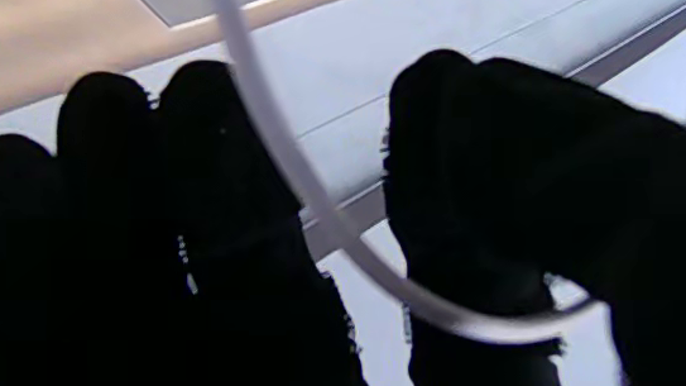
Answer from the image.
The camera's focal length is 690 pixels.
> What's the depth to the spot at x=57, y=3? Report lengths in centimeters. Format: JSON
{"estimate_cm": 42.7}
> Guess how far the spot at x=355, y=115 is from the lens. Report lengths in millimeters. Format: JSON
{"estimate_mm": 545}
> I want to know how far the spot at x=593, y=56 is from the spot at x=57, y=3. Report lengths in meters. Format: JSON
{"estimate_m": 0.536}
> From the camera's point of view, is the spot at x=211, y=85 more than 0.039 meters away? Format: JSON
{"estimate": true}
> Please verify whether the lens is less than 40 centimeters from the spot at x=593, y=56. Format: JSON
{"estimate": false}
